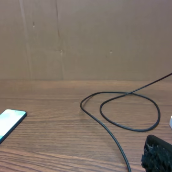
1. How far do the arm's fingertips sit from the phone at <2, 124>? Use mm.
361
